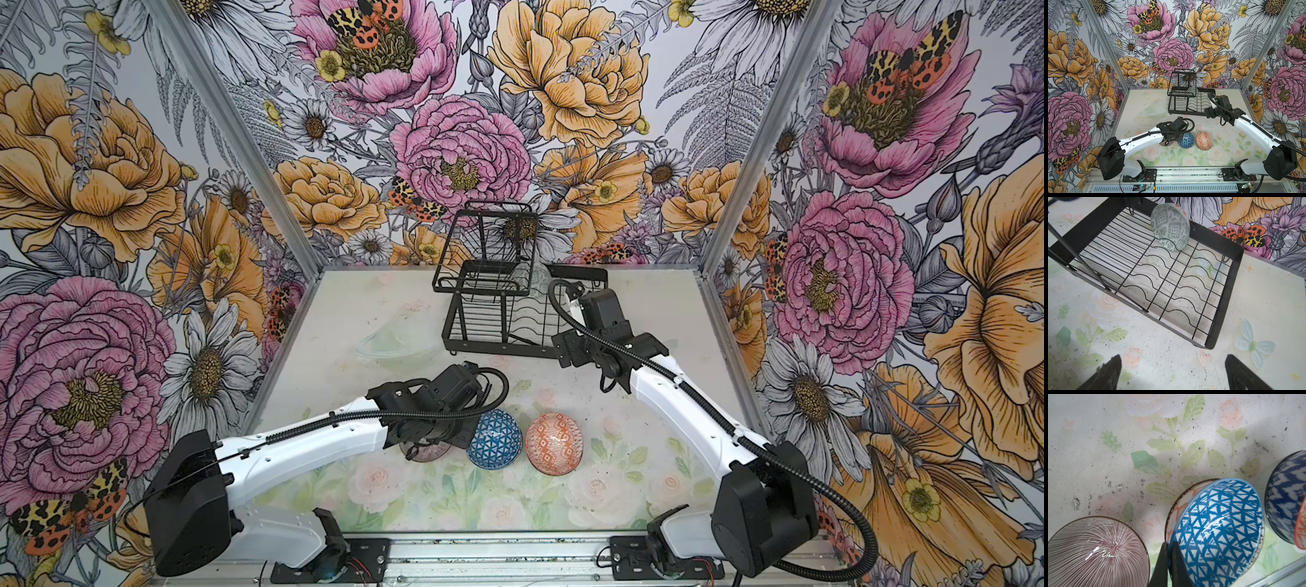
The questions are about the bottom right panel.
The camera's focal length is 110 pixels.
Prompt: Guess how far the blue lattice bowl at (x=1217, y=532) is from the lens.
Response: 6.3 inches

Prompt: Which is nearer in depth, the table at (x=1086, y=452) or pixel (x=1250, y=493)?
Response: Pixel (x=1250, y=493)

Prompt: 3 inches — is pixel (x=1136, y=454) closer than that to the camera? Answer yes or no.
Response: No

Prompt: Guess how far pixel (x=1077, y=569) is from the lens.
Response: 5.4 inches

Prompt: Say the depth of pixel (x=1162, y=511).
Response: 7.1 inches

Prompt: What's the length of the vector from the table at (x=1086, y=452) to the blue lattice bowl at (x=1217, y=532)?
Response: 8.9 inches

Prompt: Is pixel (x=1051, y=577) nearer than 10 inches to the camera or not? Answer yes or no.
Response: Yes

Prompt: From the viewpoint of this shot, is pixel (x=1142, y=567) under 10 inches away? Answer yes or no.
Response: Yes

